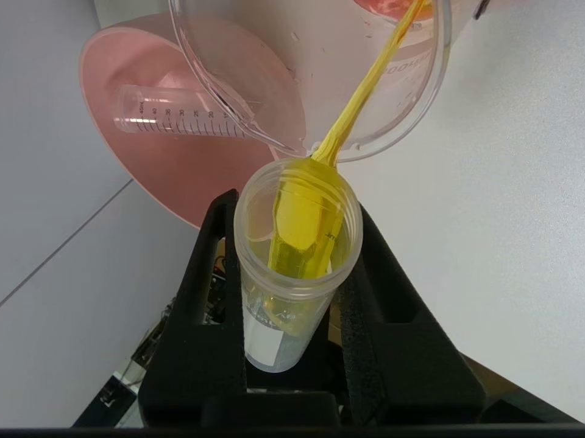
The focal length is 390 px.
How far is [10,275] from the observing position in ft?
1.09

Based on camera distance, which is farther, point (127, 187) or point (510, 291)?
point (127, 187)

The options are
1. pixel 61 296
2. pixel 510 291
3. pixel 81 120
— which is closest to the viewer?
pixel 510 291

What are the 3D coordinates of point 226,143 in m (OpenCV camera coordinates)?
(-0.051, -0.058, 0.297)

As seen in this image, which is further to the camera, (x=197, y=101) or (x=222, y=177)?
(x=222, y=177)

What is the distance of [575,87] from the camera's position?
179mm

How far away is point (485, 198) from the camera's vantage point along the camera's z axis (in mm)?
243

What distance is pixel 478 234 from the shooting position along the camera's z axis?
10.50 inches

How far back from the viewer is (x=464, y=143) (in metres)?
0.22

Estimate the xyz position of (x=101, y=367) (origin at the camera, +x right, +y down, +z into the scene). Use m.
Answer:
(-0.303, 0.235, 0.594)

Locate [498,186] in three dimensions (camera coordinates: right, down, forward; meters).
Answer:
(0.115, -0.018, 0.233)

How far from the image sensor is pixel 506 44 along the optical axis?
0.586 feet

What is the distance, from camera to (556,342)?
1.002 ft

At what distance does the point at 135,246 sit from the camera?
20.35 inches

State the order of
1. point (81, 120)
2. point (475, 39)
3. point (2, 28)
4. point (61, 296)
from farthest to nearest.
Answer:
point (61, 296) > point (81, 120) > point (2, 28) > point (475, 39)

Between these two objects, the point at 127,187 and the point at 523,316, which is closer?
the point at 523,316

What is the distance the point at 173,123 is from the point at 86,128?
14.4 centimetres

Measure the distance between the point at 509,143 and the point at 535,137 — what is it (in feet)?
0.04

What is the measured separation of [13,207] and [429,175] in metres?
0.32

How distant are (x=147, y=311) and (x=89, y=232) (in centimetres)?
28.9

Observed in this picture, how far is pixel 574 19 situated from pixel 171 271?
2.052 feet

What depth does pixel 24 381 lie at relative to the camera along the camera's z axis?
0.42 meters

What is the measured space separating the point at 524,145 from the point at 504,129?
0.01 meters
